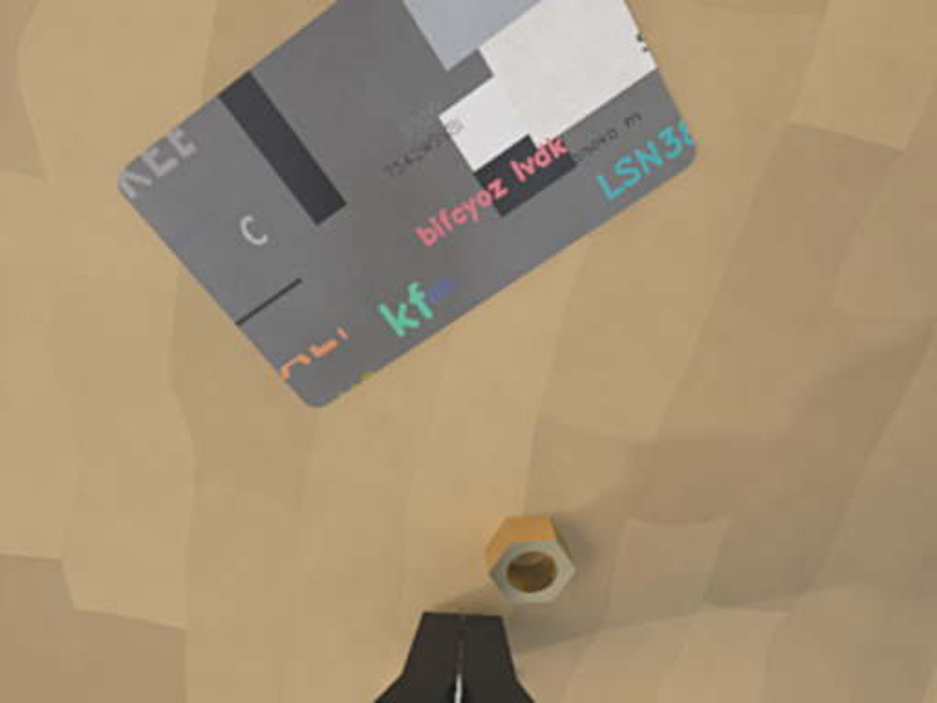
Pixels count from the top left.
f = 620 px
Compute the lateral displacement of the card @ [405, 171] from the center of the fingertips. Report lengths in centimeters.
0.9cm left.
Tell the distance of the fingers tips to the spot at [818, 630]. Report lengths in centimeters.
It measures 8.8cm.
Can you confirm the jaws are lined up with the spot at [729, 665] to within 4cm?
no
